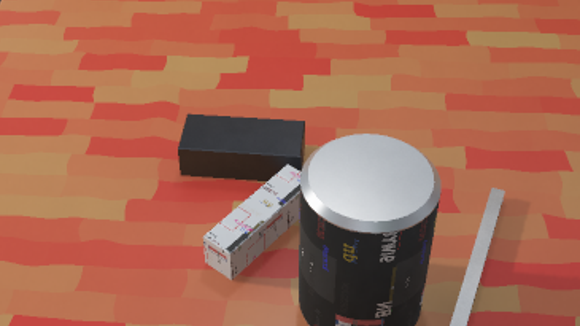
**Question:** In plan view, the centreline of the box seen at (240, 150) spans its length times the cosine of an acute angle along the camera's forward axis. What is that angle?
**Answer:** ~85°

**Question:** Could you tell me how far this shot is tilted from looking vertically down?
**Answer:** ~46°

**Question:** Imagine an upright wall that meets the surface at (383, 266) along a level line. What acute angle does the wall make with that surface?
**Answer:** ~0°

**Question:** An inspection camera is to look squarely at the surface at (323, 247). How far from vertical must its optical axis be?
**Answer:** ~90°

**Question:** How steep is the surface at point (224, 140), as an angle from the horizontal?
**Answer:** ~0°

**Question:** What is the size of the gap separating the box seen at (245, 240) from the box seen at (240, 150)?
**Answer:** ~0.7 centimetres

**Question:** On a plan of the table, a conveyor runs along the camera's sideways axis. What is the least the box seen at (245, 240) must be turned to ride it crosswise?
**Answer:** ~39°

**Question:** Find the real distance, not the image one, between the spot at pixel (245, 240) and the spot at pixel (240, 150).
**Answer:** ~8.2 centimetres

